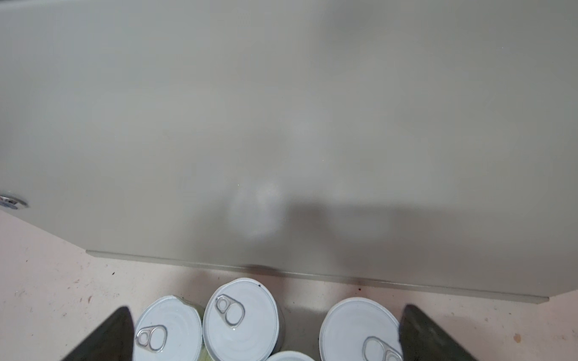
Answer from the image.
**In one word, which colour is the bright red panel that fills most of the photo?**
Grey

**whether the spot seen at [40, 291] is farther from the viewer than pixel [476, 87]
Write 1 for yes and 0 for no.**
1

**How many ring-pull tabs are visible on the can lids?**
Three ring-pull tabs are visible.

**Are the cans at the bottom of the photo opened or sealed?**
The cans are sealed.

